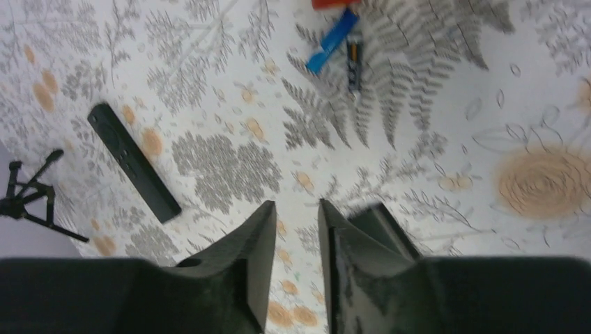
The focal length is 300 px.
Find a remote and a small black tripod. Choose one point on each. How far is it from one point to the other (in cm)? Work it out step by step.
Remote: pixel (113, 135), depth ~ 32.9 cm
Small black tripod: pixel (13, 203), depth ~ 44.7 cm
Difference in the image plane ~ 24.1 cm
Depth difference = 44.7 - 32.9 = 11.8 cm
Straight-line distance = sqrt(difference in the image plane**2 + depth difference**2) = sqrt(24.1**2 + 11.8**2) = 26.8 cm
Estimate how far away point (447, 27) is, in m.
0.158
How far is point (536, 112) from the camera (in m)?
0.155
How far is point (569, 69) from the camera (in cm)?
14.2
